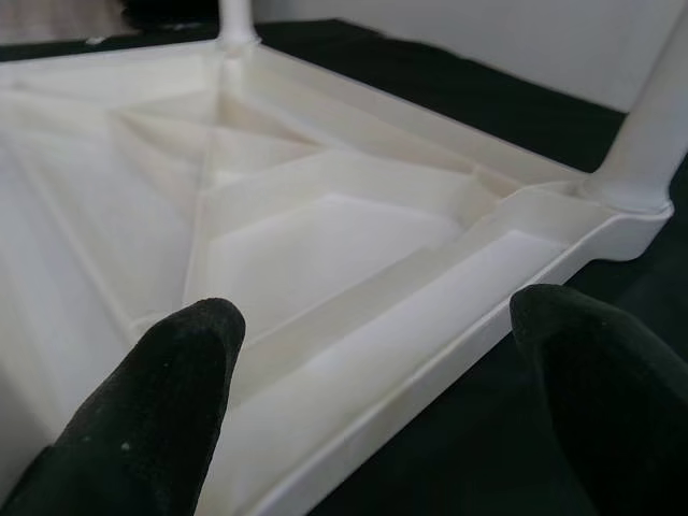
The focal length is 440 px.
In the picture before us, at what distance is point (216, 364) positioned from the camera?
3.26 inches

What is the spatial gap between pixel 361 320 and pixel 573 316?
109mm

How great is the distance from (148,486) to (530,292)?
0.08 metres

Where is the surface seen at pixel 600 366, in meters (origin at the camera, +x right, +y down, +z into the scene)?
(0.041, 0.018, 0.071)

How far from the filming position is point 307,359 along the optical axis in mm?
167

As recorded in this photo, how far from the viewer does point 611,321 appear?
0.07 meters

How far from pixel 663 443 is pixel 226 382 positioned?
7.3cm

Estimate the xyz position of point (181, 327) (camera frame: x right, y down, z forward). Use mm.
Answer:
(-29, 12, 76)

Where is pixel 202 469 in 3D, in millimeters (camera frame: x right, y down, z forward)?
(-24, 35, 73)

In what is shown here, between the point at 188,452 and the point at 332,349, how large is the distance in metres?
0.10

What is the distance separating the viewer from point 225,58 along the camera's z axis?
0.45 meters

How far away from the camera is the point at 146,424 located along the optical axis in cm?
6.2

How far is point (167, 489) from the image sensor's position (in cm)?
6.1

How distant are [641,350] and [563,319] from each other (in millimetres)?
15

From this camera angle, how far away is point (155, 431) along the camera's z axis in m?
0.06

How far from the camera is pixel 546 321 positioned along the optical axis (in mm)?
86

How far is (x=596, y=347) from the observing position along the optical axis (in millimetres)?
73
